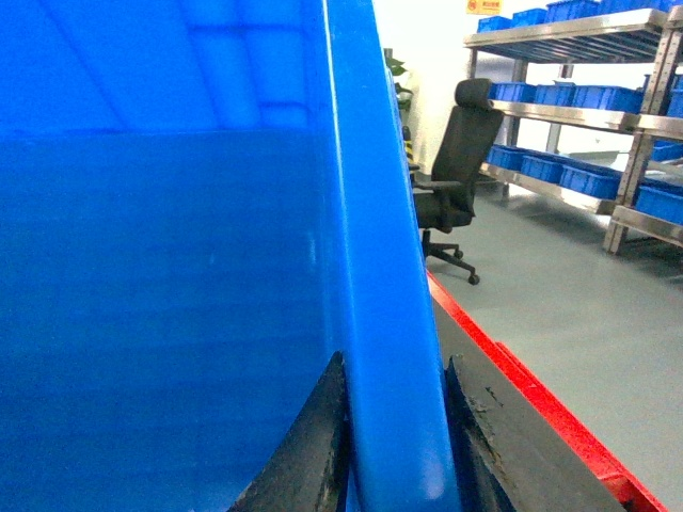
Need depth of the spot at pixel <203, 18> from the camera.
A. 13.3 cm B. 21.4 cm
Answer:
B.
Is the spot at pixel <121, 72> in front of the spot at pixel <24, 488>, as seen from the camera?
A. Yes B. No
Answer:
B.
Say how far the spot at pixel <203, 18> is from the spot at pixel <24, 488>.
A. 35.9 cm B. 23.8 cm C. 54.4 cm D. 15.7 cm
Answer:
B.
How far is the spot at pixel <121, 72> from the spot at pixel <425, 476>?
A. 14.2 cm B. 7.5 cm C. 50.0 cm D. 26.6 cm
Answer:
D.
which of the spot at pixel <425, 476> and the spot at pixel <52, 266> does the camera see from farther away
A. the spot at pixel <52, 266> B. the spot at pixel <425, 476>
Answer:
A.
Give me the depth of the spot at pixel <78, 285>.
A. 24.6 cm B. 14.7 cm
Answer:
A.
